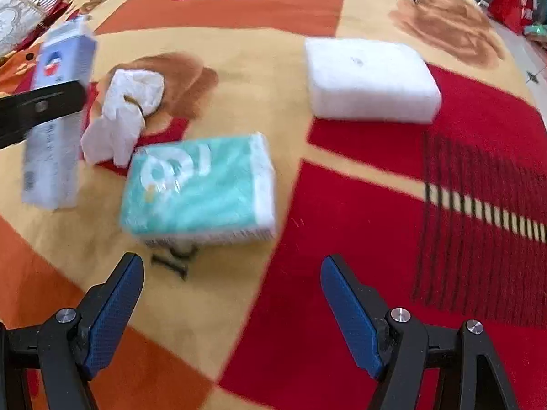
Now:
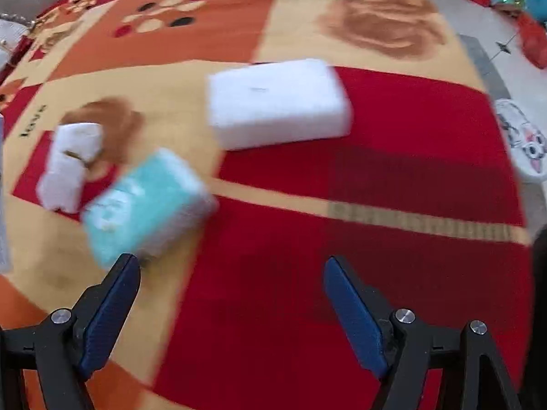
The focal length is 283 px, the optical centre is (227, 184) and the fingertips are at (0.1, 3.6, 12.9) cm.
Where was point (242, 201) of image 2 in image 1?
[337, 171]
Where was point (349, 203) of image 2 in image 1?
[442, 189]
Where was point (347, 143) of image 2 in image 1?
[432, 131]
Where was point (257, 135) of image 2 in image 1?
[355, 106]
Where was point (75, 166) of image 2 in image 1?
[134, 114]
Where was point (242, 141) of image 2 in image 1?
[339, 108]
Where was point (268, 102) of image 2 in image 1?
[367, 73]
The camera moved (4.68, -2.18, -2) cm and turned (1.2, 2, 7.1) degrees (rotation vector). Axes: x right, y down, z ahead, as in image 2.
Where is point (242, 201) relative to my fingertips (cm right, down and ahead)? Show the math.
Match in image 1: (337, 171)
Lens distortion: small
Corrected for the turn = (337, 171) rotated by (-1.2, -2, -7.1) degrees = (324, 164)
Parallax in x = 324 - 242 = 82 px
Pixels from centre = 324 - 227 = 97 px
Depth = (focal length * move right - pixels from centre * move ahead) / parallax = (283 * 4.68 - 97 * (-2)) / 82 = (1324.44 - (-194)) / 82 = 1518.44 / 82 = 18.5 cm
Right of the camera = (x - centre x) * depth / focal length = (242 - 227) * 18.5 / 283 = 1.0 cm
Down from the camera = (y - centre y) * depth / focal length = (201 - 184) * 18.5 / 283 = 1.1 cm
Offset = (right, down, depth) - fingertips = (1.0, 1.1, 18.5) - (0.1, 3.6, 12.9) = (0.9, -2.5, 5.6) cm
Between the fingers? no
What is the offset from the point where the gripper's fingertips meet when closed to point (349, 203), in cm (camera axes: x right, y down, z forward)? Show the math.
Match in image 1: (442, 189)
Lens distortion: too large to triangulate
Depth ~ 15.8 cm
Right of the camera ~ 7.3 cm
Down from the camera ~ 1.1 cm
Offset = (right, down, depth) - fingertips = (7.3, 1.1, 15.8) - (0.1, 3.6, 12.9) = (7.2, -2.5, 2.9) cm
Between the fingers? no
